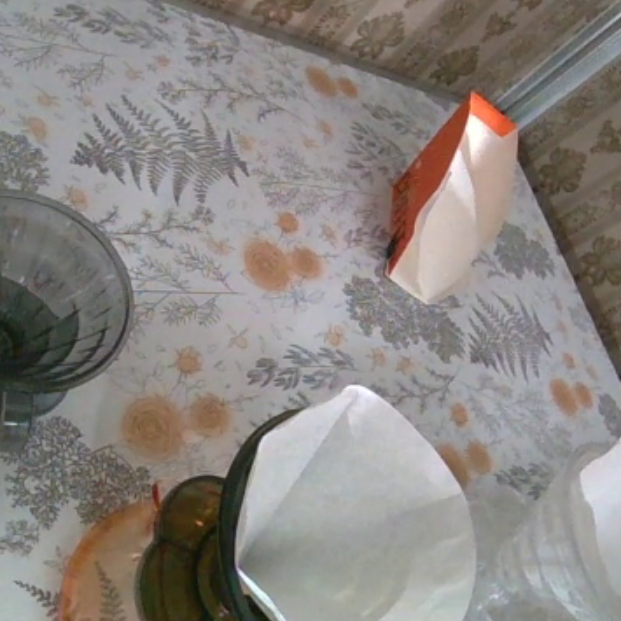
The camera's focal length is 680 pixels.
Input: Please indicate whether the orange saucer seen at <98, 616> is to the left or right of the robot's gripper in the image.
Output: left
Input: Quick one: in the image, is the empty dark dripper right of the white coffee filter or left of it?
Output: left
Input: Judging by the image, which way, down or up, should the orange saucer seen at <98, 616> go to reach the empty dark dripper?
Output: up
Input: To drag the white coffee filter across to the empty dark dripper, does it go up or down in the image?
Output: up
